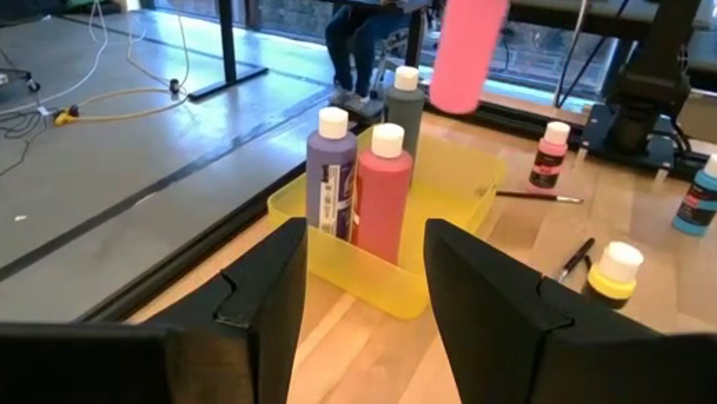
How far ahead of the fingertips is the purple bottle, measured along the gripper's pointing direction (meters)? 0.307
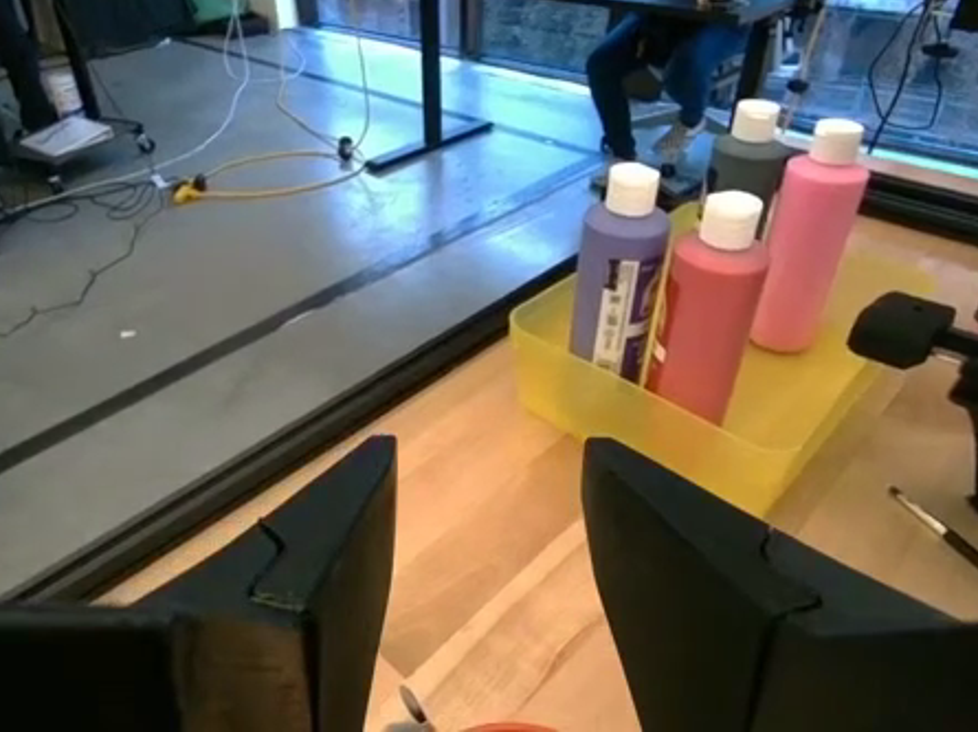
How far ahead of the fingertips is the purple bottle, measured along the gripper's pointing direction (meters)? 0.298
